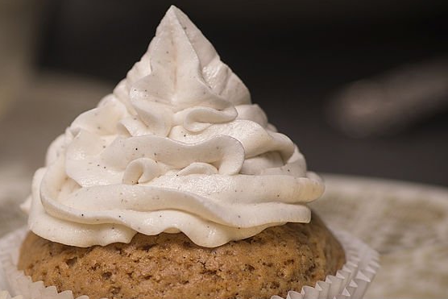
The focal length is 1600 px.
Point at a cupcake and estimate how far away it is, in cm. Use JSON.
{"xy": [167, 235], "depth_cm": 28.9}
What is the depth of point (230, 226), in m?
0.285
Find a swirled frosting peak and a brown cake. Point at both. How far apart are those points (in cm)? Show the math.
Swirled frosting peak: at (171, 155), depth ~ 28.9 cm
Brown cake: at (188, 266), depth ~ 28.6 cm
Offset across the image ~ 2.0 cm
Depth offset = 28.9 - 28.6 = 0.3 cm
Total distance = sqrt(offset across the image**2 + depth offset**2) = sqrt(2.0**2 + 0.3**2) = 2.0 cm
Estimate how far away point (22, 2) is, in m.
0.458
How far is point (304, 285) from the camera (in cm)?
29.0
